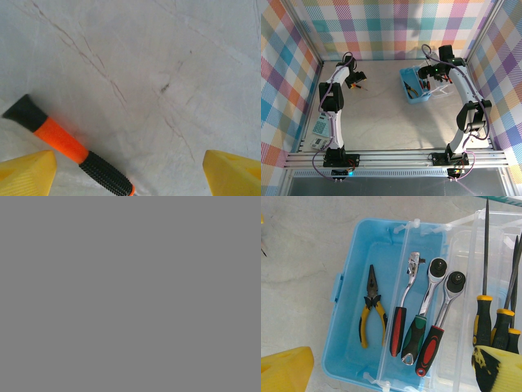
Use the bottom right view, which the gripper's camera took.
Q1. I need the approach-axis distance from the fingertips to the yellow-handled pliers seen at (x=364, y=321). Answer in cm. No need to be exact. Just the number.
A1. 18

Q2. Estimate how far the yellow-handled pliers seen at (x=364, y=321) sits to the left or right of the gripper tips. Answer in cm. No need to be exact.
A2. 5 left

